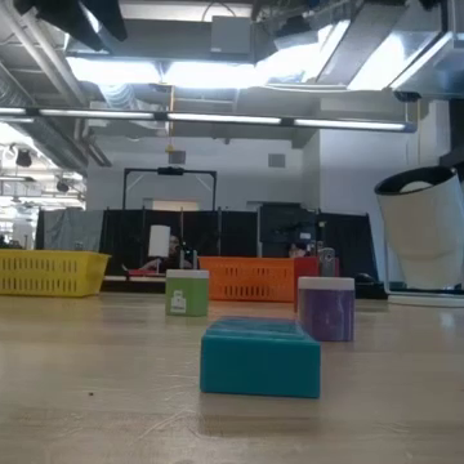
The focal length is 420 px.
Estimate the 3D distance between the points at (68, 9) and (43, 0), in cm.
2.9
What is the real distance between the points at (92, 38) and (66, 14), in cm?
3.7
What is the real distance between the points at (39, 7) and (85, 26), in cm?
5.5
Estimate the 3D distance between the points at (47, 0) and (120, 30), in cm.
9.3
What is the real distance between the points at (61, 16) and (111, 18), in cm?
7.3
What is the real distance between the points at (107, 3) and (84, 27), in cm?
6.8
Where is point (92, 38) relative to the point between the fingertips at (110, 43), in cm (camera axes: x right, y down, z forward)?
-2.4, -1.0, 0.9
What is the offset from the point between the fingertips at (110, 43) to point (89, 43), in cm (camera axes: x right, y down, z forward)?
-2.7, -0.3, 0.7
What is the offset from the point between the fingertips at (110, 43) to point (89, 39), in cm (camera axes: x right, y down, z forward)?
-2.7, -0.8, 0.7
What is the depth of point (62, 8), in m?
0.496
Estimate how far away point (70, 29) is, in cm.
50.2
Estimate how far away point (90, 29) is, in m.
0.519
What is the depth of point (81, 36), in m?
0.512
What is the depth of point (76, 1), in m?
0.507
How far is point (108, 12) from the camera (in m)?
0.462
